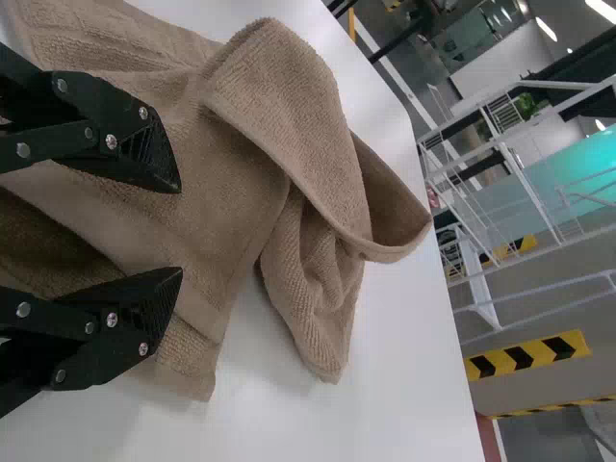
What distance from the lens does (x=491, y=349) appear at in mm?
2034

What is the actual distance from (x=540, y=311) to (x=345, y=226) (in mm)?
2133

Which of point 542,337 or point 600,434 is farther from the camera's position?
point 600,434

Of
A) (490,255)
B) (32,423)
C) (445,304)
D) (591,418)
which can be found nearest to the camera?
(32,423)

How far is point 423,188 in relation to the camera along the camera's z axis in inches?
28.19

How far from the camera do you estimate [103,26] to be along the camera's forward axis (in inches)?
9.44

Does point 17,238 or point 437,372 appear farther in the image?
point 437,372

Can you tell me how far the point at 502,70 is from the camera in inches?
370.17

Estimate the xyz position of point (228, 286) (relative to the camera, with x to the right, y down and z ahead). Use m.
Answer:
(-0.048, 0.033, 0.220)

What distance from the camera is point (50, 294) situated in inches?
6.45

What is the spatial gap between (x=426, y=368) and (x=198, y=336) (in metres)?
0.285

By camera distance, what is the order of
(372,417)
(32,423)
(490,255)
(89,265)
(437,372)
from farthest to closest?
(490,255)
(437,372)
(372,417)
(89,265)
(32,423)

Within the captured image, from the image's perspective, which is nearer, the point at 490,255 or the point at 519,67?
the point at 490,255

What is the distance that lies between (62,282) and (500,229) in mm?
2467

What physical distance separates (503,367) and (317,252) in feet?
6.952

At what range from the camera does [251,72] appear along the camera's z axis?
0.639 feet

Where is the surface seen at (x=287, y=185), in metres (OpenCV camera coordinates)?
(-0.015, -0.026, 0.231)

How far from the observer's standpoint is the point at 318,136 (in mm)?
221

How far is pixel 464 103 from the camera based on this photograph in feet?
31.634

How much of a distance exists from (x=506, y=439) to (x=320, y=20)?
3.061 m

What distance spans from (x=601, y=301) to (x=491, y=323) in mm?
496

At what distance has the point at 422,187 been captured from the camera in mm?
713

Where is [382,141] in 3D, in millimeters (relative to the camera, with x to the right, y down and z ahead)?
(120, -151, 649)
